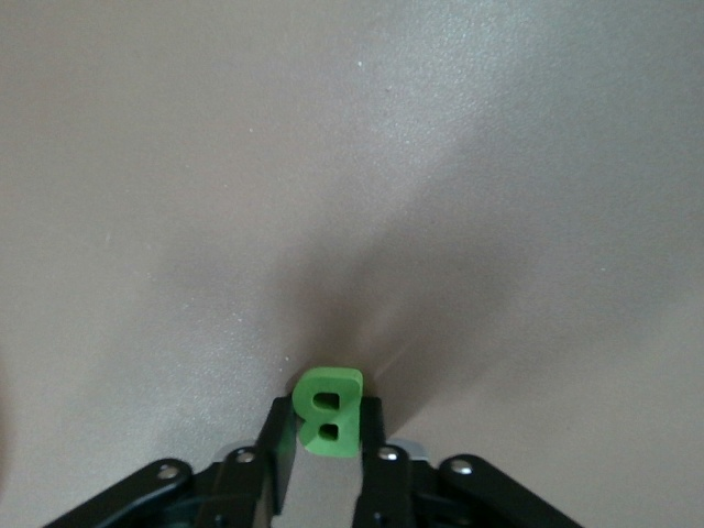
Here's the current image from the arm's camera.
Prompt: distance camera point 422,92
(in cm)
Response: Approximately 14.0 centimeters.

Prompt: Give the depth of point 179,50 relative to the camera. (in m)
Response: Approximately 0.144 meters.

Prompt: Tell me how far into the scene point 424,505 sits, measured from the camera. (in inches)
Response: 4.1 inches.

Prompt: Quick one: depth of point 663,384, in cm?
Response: Approximately 14.6 centimeters.

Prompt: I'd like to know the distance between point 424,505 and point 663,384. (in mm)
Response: approx 101 millimeters

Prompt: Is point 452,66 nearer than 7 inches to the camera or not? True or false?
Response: true

